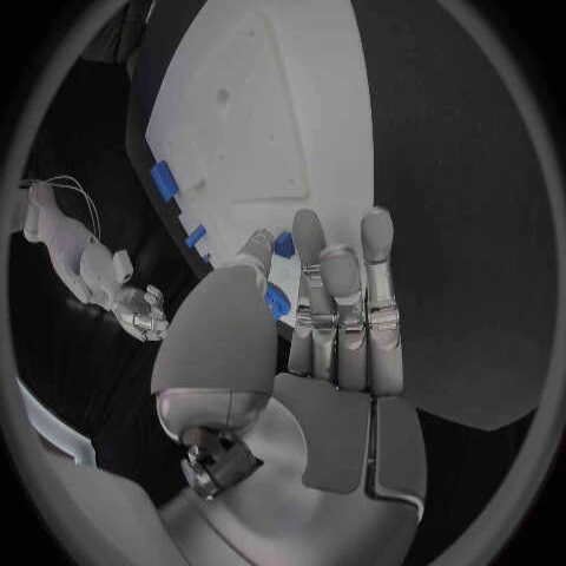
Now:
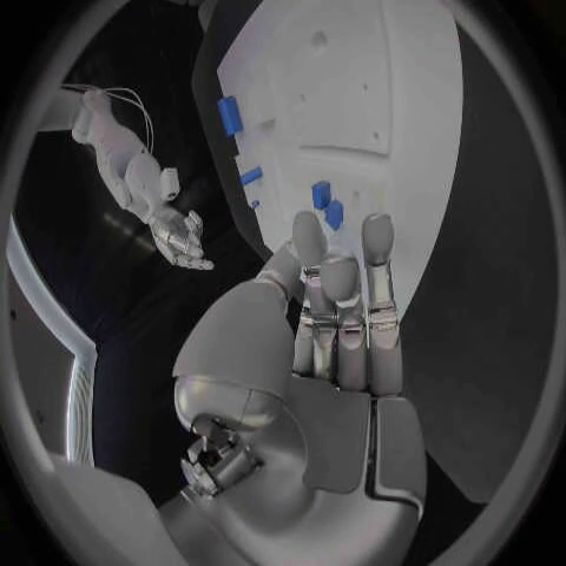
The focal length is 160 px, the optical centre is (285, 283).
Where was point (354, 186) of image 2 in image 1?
[285, 230]
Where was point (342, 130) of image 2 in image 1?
[262, 182]
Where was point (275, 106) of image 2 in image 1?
[201, 168]
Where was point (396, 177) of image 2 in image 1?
[320, 211]
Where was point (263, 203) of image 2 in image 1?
[214, 256]
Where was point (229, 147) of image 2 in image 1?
[171, 209]
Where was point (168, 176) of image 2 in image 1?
[119, 259]
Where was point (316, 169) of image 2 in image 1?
[250, 220]
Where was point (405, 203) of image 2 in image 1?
[334, 232]
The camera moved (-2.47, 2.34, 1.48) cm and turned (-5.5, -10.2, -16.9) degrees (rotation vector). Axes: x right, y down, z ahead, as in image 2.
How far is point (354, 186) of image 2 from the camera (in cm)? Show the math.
Match in image 1: (285, 230)
Lens distortion: too large to triangulate
Depth by eye ≈ 13.7 cm
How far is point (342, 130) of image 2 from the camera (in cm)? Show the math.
Match in image 1: (262, 182)
Lens distortion: too large to triangulate
Depth by eye ≈ 11.1 cm
